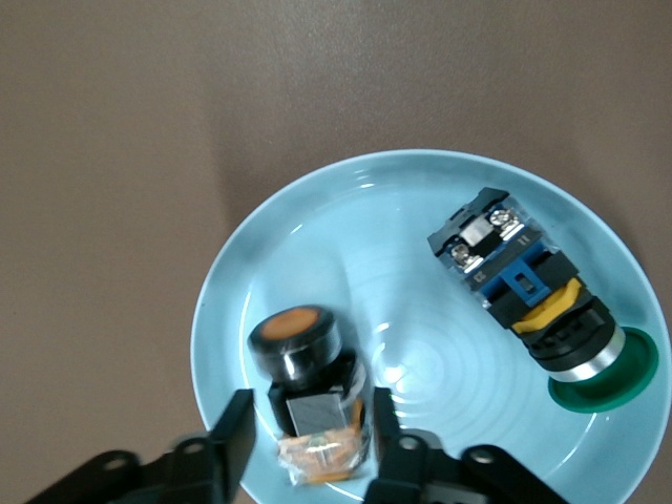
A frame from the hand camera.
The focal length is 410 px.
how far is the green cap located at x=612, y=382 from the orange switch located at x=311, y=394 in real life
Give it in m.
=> Around 0.104 metres, point to point.
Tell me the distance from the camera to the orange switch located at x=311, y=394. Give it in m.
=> Depth: 0.153 metres.
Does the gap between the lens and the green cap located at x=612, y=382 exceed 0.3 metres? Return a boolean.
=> false
